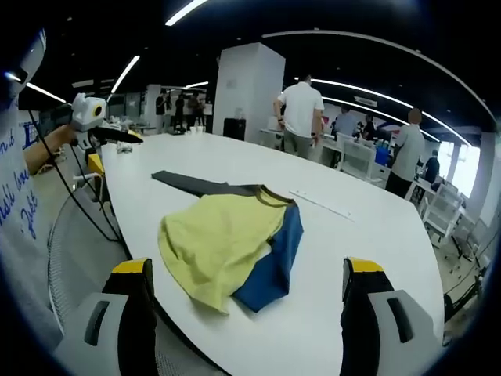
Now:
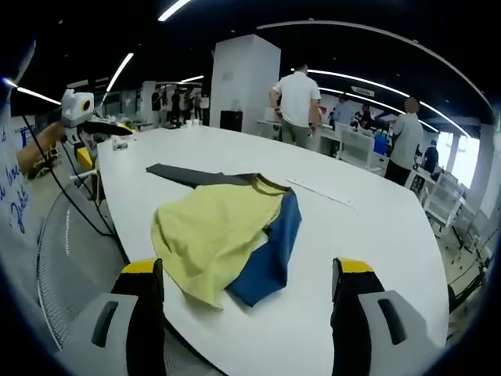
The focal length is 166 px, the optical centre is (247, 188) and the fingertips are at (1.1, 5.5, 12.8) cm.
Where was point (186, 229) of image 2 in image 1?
[193, 239]
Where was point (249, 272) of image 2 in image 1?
[253, 280]
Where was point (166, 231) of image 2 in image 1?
[173, 239]
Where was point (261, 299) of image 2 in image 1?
[265, 306]
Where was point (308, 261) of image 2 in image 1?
[309, 271]
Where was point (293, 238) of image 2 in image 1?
[295, 249]
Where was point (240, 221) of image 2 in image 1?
[244, 232]
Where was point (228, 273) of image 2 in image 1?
[233, 281]
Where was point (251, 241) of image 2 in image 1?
[255, 252]
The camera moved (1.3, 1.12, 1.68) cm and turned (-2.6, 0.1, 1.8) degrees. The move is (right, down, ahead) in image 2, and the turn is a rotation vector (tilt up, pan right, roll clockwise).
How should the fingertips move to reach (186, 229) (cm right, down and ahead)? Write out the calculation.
In image 1: (193, 239)
Lens distortion: small
Without the rotation = (193, 239) rotated by (2.6, -0.1, -1.8) degrees = (195, 233)
Disparity in x = 195 - 186 = 9 px, too small to triangulate
Estimated depth ~ 33.3 cm
Right of the camera ~ -13.2 cm
Down from the camera ~ 8.9 cm
From the fingertips = (right, down, depth) - fingertips = (-13.2, 8.9, 33.3) - (1.1, 5.5, 12.8) = (-14.3, 3.4, 20.5) cm
Is that point where the fingertips would close? no
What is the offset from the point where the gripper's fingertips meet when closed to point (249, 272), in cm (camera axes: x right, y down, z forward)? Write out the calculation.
In image 1: (253, 280)
Lens distortion: too large to triangulate
Estimated depth ~ 26.5 cm
Right of the camera ~ 0.2 cm
Down from the camera ~ 14.7 cm
From the fingertips = (right, down, depth) - fingertips = (0.2, 14.7, 26.5) - (1.1, 5.5, 12.8) = (-0.9, 9.2, 13.7) cm
Is that point where the fingertips would close? no
